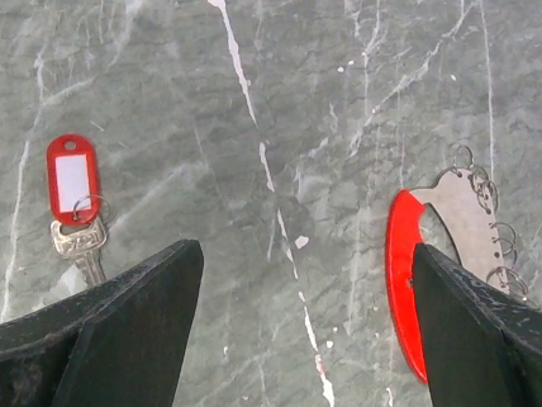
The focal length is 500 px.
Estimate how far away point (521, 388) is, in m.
0.066
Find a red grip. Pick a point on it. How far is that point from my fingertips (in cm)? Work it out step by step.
Where the fingertips would meet: at (329, 256), depth ≈ 14.9 cm
Red grip: at (404, 235), depth ≈ 31.3 cm
Forward = object depth - fingertip depth = 31.3 - 14.9 = 16.4 cm
Right of the fingertips ≈ 4.9 cm
Down from the fingertips ≈ 0.7 cm
Total distance = √(forward² + right² + down²) = √(16.4² + 4.9² + 0.7²) = 17.1 cm
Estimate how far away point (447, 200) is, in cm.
33.8
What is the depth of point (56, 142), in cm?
25.2
